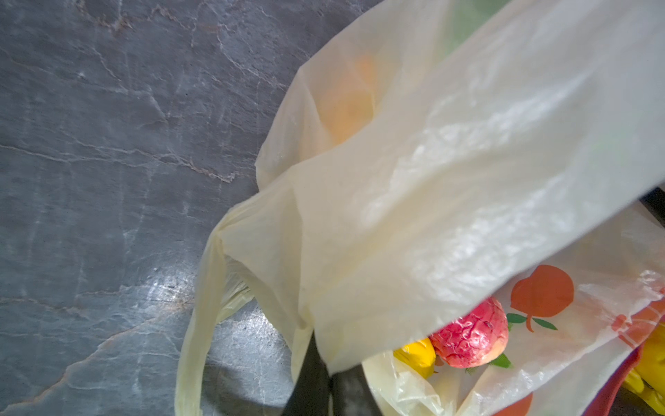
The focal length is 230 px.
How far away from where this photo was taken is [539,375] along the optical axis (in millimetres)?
134

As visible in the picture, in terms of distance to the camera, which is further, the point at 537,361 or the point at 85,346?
the point at 537,361

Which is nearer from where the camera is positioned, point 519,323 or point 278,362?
point 278,362

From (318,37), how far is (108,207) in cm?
13.8

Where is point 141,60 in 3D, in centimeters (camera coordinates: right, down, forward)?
(-9.1, -6.2, 11.2)

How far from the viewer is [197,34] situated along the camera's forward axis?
0.12 m

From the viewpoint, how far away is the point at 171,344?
119 mm

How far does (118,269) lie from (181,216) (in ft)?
0.12

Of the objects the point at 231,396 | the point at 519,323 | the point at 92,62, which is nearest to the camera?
the point at 92,62

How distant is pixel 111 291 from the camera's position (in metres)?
0.11

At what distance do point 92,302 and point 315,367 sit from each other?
0.12m

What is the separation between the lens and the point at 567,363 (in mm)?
134

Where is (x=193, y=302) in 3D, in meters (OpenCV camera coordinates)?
(-0.072, 0.050, 0.121)

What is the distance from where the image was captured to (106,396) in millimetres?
111

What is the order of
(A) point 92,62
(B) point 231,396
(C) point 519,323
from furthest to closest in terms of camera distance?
1. (C) point 519,323
2. (B) point 231,396
3. (A) point 92,62

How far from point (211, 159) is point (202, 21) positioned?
66 mm

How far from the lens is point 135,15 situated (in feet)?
0.36

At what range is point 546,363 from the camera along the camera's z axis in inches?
5.36

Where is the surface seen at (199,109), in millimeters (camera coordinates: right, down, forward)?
(-68, -43, 120)

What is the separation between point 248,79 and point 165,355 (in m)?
0.14

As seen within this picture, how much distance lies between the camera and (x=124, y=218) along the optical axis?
11.1 centimetres

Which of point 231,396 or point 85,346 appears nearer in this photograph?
point 85,346

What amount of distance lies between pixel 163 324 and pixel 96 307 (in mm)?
29
